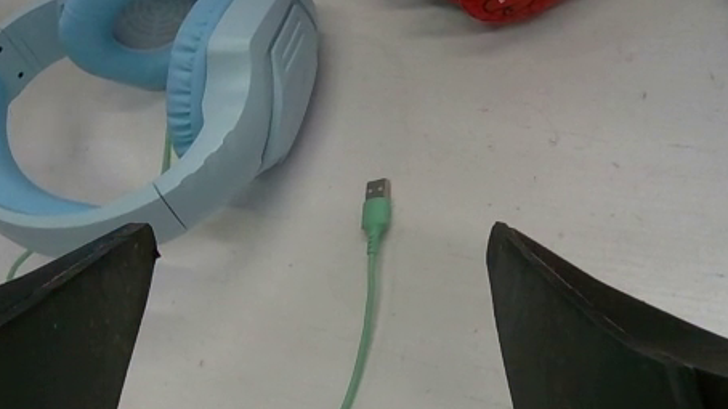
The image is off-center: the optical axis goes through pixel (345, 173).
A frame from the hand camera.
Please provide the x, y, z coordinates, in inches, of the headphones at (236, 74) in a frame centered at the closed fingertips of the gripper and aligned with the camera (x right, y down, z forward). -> (-1.8, -2.5, 5.8)
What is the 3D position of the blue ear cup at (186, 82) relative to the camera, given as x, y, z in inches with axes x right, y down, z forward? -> (-3.0, -1.7, 11.9)
